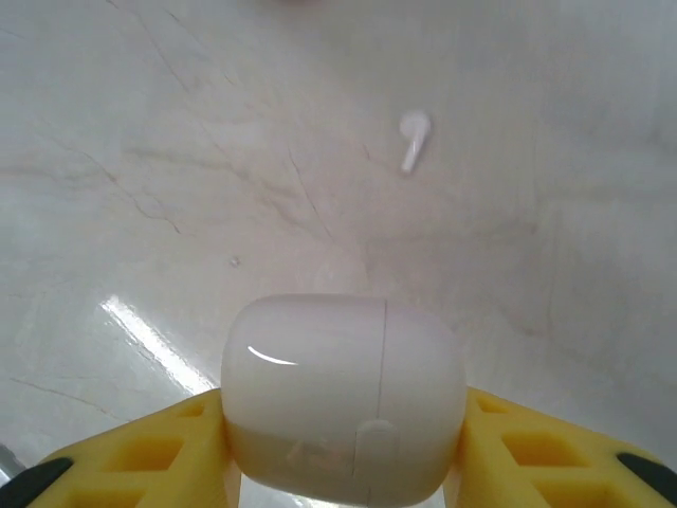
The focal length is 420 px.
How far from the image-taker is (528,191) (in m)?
0.221

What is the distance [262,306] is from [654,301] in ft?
0.722

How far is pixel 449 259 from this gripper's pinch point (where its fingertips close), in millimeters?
145

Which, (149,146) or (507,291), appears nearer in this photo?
(507,291)

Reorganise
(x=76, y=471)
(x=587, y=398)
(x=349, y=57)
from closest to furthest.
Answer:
(x=76, y=471) → (x=587, y=398) → (x=349, y=57)

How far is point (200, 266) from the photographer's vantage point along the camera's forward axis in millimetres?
230

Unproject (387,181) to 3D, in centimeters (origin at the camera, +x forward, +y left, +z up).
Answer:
(22.7, -3.0, 4.0)

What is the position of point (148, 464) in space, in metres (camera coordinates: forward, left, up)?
(0.072, 0.032, -0.036)

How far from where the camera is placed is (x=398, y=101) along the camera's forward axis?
232mm

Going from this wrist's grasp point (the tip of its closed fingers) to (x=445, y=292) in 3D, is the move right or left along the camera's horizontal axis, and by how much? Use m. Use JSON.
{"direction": "right", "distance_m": 0.058}

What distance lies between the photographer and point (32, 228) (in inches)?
9.44

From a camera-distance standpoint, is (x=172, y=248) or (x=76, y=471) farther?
(x=172, y=248)

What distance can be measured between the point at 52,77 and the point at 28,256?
10.9cm

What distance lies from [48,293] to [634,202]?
12.80 inches

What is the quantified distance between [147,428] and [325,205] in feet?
0.552

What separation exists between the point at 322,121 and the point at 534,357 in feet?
0.557

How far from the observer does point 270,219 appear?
230mm

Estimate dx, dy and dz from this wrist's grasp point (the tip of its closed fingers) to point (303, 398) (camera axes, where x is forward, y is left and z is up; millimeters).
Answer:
(-22, 7, 11)

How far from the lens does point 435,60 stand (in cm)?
23.3

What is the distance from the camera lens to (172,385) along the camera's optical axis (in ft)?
0.735

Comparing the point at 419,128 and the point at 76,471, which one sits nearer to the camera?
the point at 76,471

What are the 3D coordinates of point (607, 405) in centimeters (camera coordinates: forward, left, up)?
(20.7, -13.8, -7.6)

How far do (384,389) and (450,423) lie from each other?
0.53 inches

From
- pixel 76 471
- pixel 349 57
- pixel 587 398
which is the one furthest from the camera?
pixel 349 57

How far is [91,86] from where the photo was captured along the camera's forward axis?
0.247m

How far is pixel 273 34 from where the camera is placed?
24.1cm

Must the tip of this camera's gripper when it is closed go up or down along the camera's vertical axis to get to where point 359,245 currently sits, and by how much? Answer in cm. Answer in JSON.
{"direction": "up", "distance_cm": 4.1}
